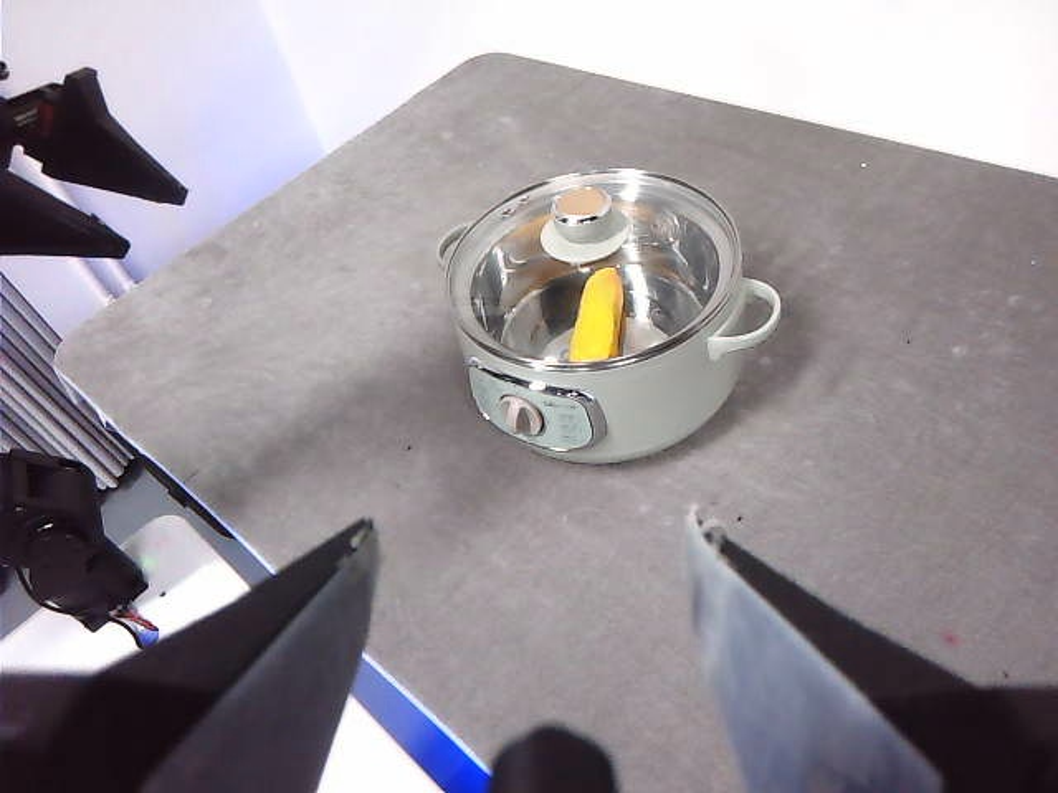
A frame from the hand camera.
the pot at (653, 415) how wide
24.8 cm
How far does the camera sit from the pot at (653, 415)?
56.6 cm
